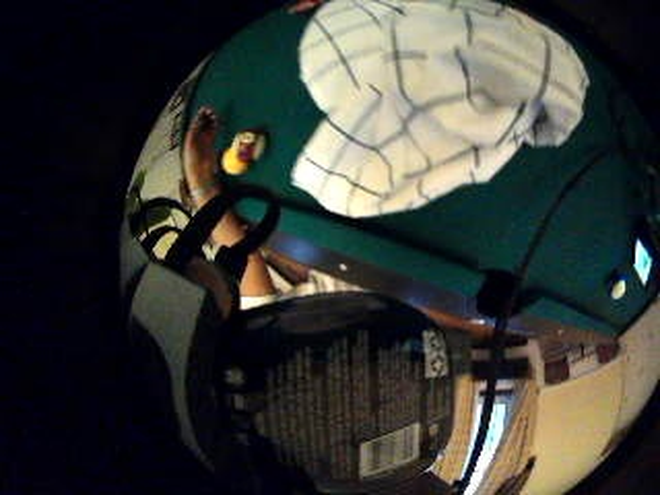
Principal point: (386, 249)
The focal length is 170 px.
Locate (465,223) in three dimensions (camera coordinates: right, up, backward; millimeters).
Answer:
(107, 35, -215)

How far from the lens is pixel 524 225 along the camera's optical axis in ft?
0.603

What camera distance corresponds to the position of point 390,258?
0.251 m

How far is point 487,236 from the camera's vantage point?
0.214 meters

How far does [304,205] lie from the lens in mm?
268

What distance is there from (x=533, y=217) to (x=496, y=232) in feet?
0.201

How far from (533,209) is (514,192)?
3.9cm

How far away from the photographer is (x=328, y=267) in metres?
0.331

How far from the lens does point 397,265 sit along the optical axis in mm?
253

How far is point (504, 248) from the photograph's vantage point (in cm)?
21.6

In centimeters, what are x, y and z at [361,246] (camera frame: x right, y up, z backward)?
(-3.8, 0.5, -25.6)

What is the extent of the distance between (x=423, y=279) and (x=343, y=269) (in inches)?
6.13

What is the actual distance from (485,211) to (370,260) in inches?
7.25

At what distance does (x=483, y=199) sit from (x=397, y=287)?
207mm

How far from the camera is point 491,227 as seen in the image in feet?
0.672

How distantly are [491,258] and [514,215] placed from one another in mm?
79

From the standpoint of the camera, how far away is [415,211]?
0.226 metres

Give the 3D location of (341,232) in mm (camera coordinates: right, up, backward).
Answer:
(-70, 27, -254)
